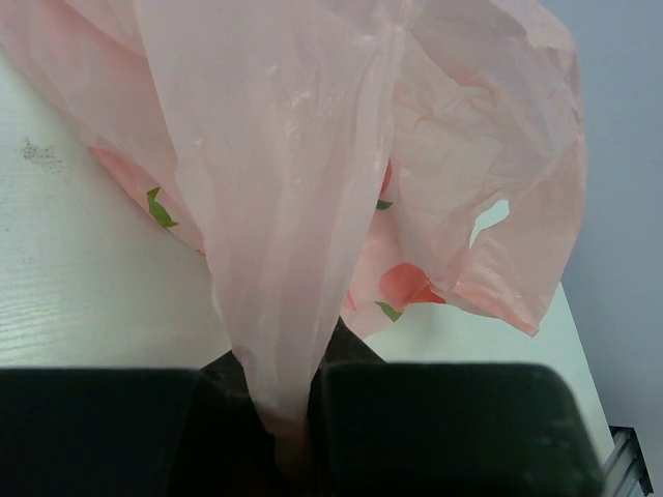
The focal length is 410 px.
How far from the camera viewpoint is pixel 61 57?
227 mm

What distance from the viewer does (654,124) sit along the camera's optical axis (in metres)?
0.521

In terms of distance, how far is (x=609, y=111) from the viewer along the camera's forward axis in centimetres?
55.3

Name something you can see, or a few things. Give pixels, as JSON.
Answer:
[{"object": "bag", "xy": [295, 239]}]

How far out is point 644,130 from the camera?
0.530 m

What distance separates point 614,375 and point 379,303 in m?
0.491

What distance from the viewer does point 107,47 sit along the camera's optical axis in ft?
0.752

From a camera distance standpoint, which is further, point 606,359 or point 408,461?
point 606,359

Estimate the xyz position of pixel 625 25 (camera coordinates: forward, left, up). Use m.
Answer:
(0.525, -0.391, 0.301)

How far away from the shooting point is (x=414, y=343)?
15.13 inches

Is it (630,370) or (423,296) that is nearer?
(423,296)

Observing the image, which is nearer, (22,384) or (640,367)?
(22,384)

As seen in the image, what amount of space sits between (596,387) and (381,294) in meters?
0.501

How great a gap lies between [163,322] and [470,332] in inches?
12.83

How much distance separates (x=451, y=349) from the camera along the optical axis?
41.4 cm

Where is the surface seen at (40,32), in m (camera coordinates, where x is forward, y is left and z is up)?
(0.229, 0.164, 0.127)

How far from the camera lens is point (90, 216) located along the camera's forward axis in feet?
0.799

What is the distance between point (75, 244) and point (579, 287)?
66.6cm
